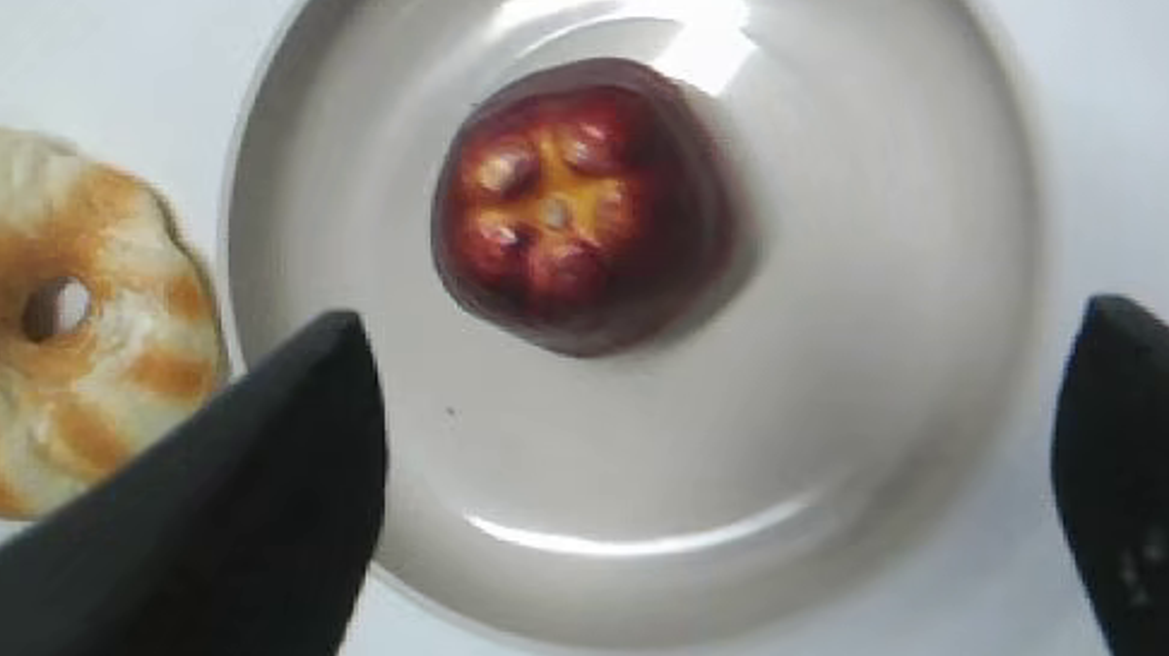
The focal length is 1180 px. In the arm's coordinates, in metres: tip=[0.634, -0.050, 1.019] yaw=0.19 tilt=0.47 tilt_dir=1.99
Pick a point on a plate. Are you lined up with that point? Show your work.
Plate: at (696, 486)
Going straight down, the gripper lands at: (793, 275)
Offset right in the image ≈ -0.026 m
Offset up in the image ≈ -0.054 m
Image right, in the arm's axes = (cos(yaw), sin(yaw)) = (cos(0.19), sin(0.19)) = (0.982, 0.189)
Image up, in the arm's axes = (-sin(yaw), cos(yaw)) = (-0.189, 0.982)
Move = offset right · image right + offset up · image up = -0.026 · (0.982, 0.189) + (-0.054) · (-0.189, 0.982) = (-0.015, -0.058) m
Goal = tip + move = (0.634, -0.050) + (-0.015, -0.058) = (0.619, -0.108) m
Distance to move = √((-0.015)² + (-0.058)²) = 0.060 m
Lined up (within 0.02 m)? 0.060 ≥ 0.02, so no
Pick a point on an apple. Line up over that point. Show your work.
Apple: at (583, 222)
Going straight down, the gripper lands at: (793, 275)
Offset right in the image ≈ -0.048 m
Offset up in the image ≈ 0.015 m
Image right, in the arm's axes = (cos(yaw), sin(yaw)) = (cos(0.19), sin(0.19)) = (0.982, 0.189)
Image up, in the arm's axes = (-sin(yaw), cos(yaw)) = (-0.189, 0.982)
Move = offset right · image right + offset up · image up = -0.048 · (0.982, 0.189) + 0.015 · (-0.189, 0.982) = (-0.050, 0.006) m
Goal = tip + move = (0.634, -0.050) + (-0.050, 0.006) = (0.584, -0.044) m
Distance to move = √((-0.050)² + 0.006²) = 0.050 m
Lined up before moving (within 0.02 m)? 0.050 ≥ 0.02, so no
